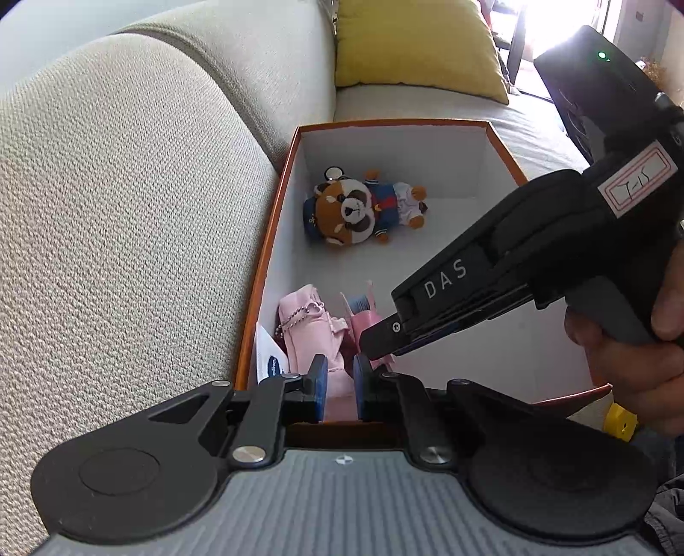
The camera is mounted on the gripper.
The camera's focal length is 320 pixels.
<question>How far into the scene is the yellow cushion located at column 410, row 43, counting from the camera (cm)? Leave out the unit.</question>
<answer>58.6</answer>
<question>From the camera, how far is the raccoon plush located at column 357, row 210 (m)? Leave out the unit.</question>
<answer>0.303</answer>
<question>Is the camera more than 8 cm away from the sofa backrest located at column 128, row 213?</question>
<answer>yes</answer>
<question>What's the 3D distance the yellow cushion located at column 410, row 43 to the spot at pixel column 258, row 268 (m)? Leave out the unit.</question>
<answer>0.713</answer>
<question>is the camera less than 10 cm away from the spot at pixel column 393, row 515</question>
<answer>yes</answer>
